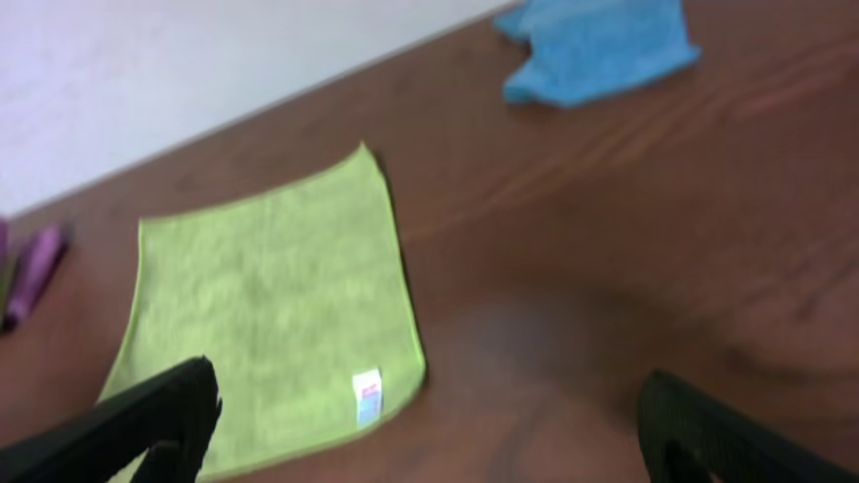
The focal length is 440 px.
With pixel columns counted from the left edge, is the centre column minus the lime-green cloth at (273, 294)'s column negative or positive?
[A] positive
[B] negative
[A] positive
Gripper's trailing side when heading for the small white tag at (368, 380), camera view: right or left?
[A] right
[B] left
[A] right
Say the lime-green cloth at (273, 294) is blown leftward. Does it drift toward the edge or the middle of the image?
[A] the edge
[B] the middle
[A] the edge
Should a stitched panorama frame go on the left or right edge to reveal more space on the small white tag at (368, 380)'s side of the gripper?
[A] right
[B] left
[B] left
